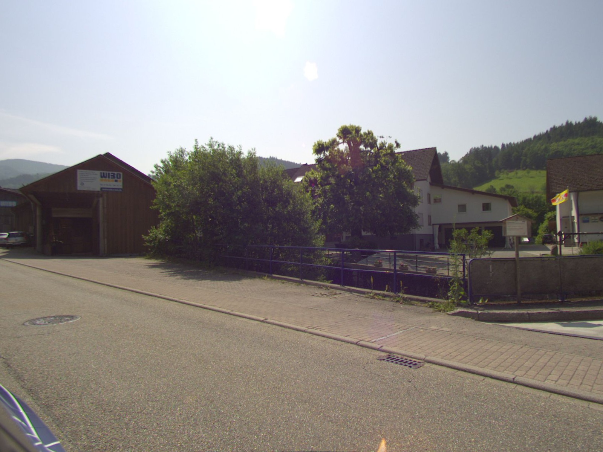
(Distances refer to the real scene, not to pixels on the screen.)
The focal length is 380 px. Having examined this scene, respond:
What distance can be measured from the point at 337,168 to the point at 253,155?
21.9 m

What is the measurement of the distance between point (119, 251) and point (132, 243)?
1.11 meters

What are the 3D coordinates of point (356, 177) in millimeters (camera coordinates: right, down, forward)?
(4750, -4026, 32167)

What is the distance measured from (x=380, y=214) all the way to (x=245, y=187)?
19.3 meters

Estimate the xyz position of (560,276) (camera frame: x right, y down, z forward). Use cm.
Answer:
(530, 100, 742)

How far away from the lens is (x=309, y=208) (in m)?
17.4

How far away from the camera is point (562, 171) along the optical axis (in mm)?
45338

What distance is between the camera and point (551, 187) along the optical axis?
142 feet

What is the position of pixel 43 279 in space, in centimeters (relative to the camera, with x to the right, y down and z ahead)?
(-898, 181, 1362)

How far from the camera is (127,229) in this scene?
1215 inches

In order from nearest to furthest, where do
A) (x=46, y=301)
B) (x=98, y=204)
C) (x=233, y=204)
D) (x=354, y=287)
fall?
(x=46, y=301)
(x=233, y=204)
(x=354, y=287)
(x=98, y=204)

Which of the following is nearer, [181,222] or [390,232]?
[181,222]

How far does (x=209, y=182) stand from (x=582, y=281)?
13.4 meters

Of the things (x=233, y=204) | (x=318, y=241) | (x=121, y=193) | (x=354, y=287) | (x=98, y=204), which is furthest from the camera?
(x=98, y=204)

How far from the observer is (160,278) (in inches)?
541

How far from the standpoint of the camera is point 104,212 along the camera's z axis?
30.2 metres

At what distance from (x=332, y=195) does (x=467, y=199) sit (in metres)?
24.7

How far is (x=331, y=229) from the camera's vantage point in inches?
1228

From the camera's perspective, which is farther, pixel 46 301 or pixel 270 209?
pixel 270 209

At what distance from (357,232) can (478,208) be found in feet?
68.6

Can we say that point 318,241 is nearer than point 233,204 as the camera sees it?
No

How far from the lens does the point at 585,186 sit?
136 ft

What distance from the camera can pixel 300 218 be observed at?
16.9m
